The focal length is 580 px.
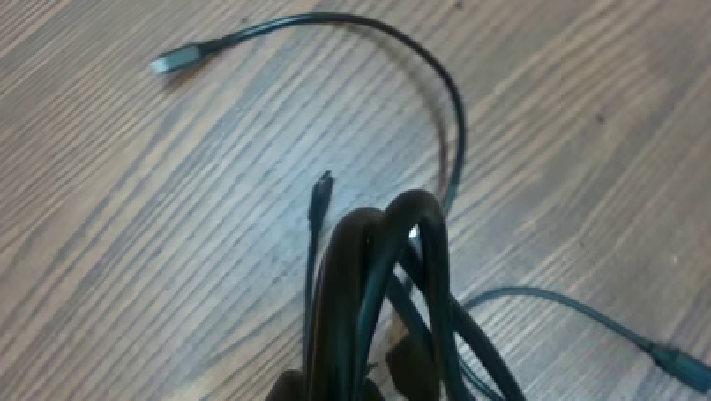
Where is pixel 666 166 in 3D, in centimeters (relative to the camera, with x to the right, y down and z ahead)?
(18.1, -2.0, 33.9)

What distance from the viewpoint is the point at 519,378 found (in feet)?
1.030

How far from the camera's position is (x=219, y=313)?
1.021 feet

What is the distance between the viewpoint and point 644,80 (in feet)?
1.139

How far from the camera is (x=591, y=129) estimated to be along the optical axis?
340 mm

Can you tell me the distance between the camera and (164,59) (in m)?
0.332

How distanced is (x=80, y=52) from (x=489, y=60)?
0.242 m

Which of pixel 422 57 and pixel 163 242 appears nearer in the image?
pixel 163 242

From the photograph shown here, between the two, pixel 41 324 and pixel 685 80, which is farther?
pixel 685 80

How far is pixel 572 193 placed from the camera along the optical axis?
1.093 ft

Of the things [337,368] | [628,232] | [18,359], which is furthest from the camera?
[628,232]

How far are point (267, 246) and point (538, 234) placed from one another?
6.04 inches

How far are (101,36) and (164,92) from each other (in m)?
0.053

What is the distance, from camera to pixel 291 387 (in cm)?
8.5

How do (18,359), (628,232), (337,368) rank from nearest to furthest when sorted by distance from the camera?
(337,368)
(18,359)
(628,232)

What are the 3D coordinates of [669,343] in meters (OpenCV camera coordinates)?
(0.174, 0.079, 0.321)

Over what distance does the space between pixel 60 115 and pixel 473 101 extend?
0.240 metres

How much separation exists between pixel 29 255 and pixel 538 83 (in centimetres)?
30.8

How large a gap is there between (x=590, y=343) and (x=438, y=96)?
0.163 m

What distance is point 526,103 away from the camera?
13.42 inches

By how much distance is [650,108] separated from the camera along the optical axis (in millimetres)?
344

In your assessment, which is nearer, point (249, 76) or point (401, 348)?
point (401, 348)

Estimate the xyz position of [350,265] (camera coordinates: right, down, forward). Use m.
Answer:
(-0.001, 0.009, 0.079)
